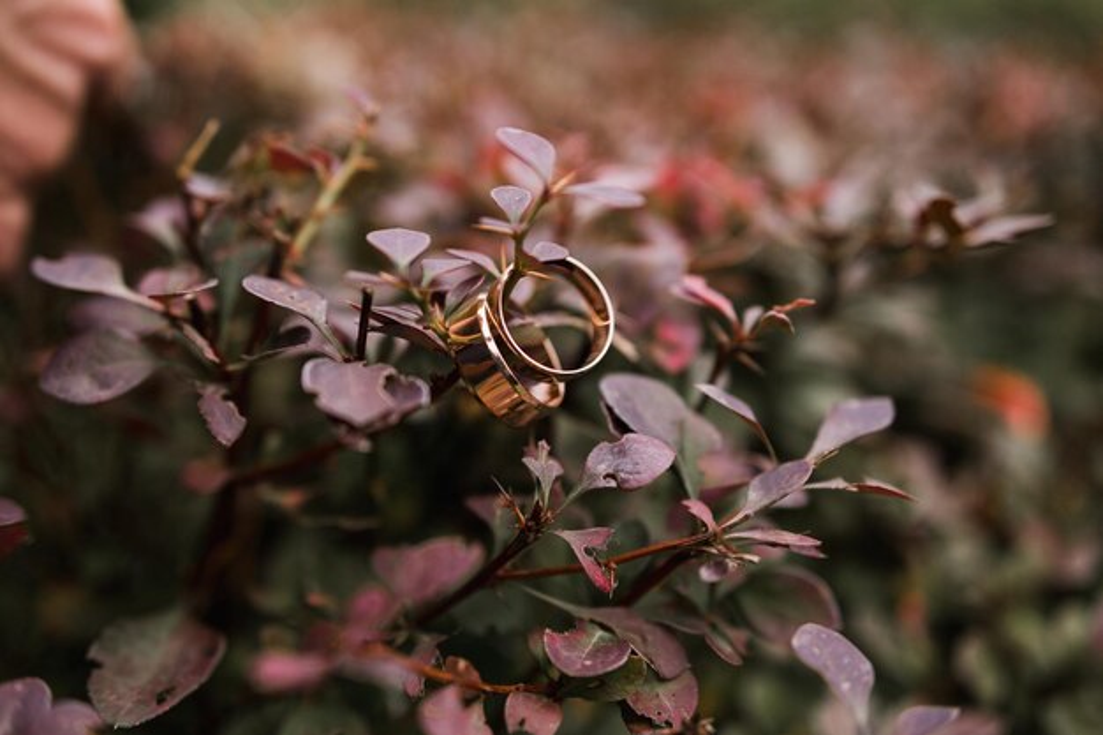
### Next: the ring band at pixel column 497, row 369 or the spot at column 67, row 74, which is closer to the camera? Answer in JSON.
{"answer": "ring band at pixel column 497, row 369"}

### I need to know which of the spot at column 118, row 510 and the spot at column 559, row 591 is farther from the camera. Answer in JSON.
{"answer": "spot at column 118, row 510"}

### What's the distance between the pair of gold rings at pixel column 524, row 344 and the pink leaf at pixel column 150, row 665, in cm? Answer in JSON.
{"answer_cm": 9.4}

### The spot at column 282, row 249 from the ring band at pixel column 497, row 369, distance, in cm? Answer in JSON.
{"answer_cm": 6.1}

